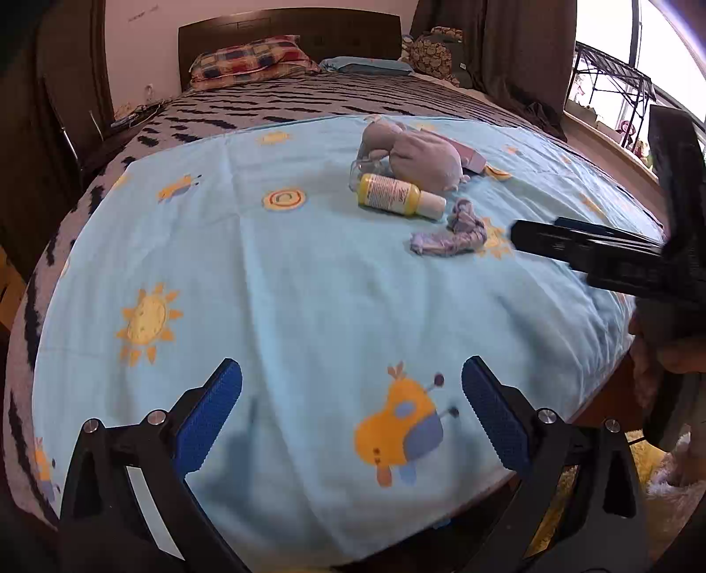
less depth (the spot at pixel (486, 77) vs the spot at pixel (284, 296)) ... The spot at pixel (284, 296).
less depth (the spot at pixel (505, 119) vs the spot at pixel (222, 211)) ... The spot at pixel (222, 211).
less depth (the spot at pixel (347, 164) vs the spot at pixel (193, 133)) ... The spot at pixel (347, 164).
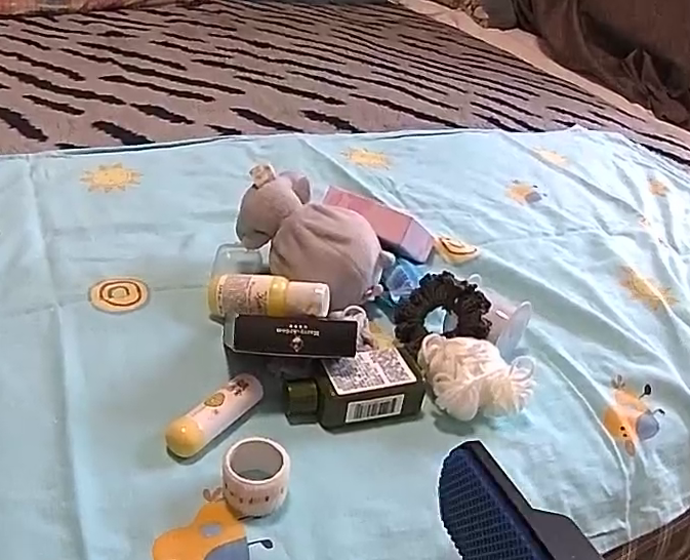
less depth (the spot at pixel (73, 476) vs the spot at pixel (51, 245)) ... The spot at pixel (73, 476).
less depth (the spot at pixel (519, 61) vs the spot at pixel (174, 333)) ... The spot at pixel (174, 333).
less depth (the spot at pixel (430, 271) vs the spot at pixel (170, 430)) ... The spot at pixel (170, 430).
